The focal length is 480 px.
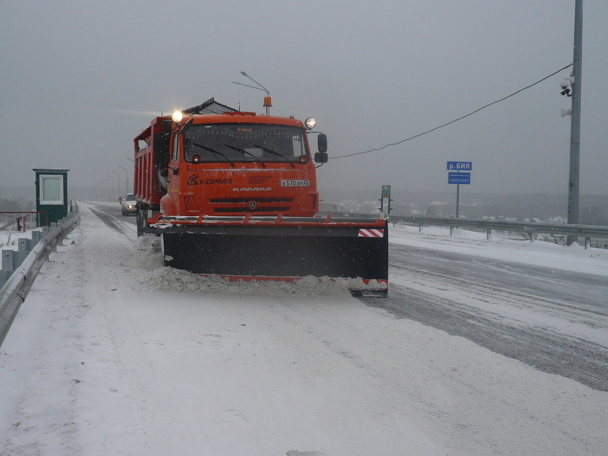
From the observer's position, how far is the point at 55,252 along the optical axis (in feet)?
37.0

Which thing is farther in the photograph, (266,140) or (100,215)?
(100,215)

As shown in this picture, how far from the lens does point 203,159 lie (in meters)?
7.51

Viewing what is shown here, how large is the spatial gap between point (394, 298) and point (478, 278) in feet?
8.78

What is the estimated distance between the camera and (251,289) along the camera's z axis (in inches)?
264

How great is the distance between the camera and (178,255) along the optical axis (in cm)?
693

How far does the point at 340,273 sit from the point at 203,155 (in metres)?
2.90

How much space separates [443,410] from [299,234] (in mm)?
3461

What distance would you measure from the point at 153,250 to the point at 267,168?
4.19 m

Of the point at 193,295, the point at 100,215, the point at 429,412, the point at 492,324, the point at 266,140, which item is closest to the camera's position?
the point at 429,412

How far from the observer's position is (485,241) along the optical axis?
1691 cm

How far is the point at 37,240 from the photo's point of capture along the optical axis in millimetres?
7353

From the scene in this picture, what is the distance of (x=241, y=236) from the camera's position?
6.76m

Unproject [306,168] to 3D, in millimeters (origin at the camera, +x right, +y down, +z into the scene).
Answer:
(42, -992, 7984)

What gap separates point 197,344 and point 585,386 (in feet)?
10.1

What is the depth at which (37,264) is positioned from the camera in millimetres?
6102

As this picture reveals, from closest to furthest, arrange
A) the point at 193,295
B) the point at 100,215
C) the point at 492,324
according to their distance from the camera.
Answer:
the point at 492,324, the point at 193,295, the point at 100,215

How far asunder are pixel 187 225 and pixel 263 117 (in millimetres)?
2659

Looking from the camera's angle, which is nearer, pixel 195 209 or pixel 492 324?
pixel 492 324

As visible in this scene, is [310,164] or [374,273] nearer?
[374,273]

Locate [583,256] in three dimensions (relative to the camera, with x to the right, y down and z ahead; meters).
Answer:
(7.16, 0.71, 12.79)

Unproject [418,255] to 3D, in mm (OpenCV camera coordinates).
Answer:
(2887, 686, 12355)

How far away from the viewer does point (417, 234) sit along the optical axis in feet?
68.2
